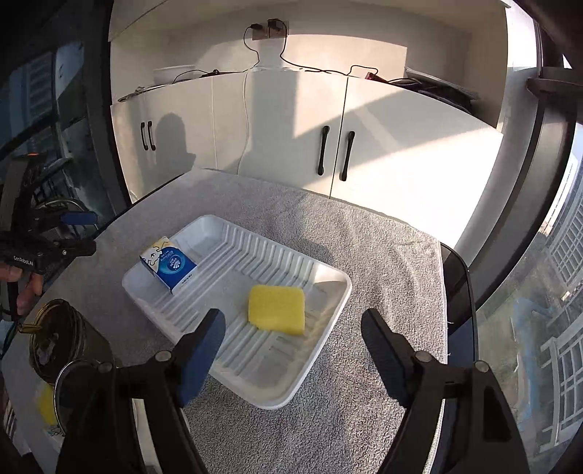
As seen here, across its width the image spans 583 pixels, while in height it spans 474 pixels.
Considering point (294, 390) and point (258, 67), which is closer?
point (294, 390)

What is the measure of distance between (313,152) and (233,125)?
25.4cm

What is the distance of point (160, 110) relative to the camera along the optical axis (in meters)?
0.596

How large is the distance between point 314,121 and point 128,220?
19.42 inches

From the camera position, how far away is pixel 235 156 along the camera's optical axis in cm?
61.8

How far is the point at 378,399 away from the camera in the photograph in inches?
7.74

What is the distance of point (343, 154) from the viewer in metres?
0.494

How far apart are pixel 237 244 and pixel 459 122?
0.528 m

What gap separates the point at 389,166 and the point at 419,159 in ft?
0.253

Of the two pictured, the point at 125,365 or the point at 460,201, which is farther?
the point at 460,201

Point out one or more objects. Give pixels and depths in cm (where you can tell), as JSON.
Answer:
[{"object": "blue-and-cream tissue pack", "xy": [169, 264], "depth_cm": 27.4}, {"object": "white ribbed tray", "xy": [321, 321], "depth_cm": 26.2}, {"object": "dark jar", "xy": [62, 339]}, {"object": "yellow sponge", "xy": [276, 308], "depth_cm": 25.0}]

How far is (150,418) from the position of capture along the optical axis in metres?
0.041

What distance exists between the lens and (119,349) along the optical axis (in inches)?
8.12

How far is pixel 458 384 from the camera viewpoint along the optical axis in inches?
2.13

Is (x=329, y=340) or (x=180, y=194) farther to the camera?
(x=180, y=194)

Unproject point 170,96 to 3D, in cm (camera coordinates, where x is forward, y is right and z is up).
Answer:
(54.6, -42.1, 54.3)

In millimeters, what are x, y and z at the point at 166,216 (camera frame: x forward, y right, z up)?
(416, -266, 79)

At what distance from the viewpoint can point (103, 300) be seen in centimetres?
25.2
